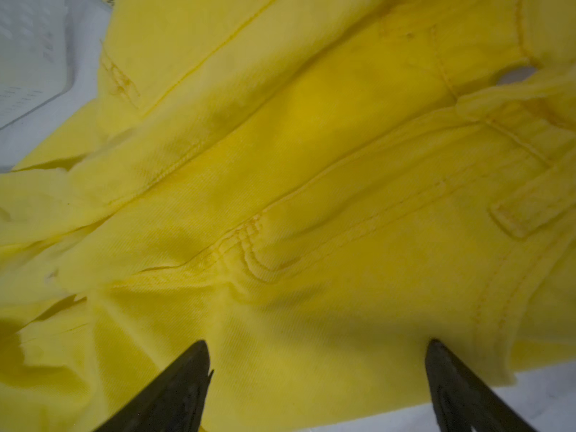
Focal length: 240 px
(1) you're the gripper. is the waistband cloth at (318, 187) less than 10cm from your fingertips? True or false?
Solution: true
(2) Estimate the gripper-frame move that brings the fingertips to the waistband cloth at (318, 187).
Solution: 0.2cm to the right, 4.5cm up, 5.0cm forward
